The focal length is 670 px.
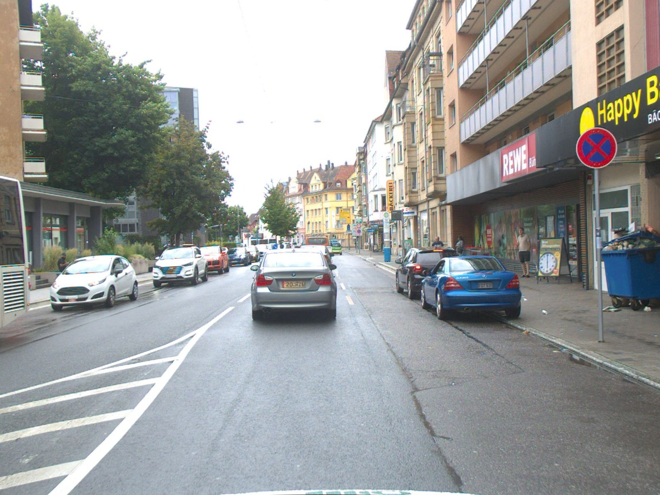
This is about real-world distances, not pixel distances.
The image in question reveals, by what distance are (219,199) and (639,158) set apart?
48.3 meters

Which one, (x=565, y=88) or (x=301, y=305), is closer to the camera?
(x=301, y=305)

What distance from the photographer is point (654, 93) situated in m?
9.63

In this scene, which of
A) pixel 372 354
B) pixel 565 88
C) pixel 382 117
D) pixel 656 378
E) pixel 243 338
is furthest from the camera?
pixel 382 117

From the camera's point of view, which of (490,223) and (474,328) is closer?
(474,328)

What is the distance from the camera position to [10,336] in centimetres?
1307

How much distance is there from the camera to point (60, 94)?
51287 millimetres

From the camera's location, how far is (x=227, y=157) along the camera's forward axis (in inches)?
2627

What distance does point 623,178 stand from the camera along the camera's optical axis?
16.9 m

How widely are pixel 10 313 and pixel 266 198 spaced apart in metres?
47.6

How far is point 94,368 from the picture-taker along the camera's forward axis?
8806 millimetres

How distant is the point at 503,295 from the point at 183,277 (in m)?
17.7

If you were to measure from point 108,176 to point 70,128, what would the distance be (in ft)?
15.8

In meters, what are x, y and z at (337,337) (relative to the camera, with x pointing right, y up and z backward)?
(0.12, -1.42, -10.99)

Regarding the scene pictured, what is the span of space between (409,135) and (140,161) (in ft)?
70.9

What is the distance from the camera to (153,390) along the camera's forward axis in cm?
720

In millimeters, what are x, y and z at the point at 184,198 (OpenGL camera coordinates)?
(-12462, 3986, -56934)

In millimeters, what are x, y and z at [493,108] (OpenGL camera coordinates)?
(6671, 5414, -27239)

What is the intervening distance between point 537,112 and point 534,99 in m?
2.44

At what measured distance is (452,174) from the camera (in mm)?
32413

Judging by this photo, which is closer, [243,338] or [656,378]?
[656,378]

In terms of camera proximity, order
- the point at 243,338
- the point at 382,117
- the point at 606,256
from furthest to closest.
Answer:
the point at 382,117 > the point at 606,256 > the point at 243,338

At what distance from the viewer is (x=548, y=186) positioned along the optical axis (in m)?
23.6
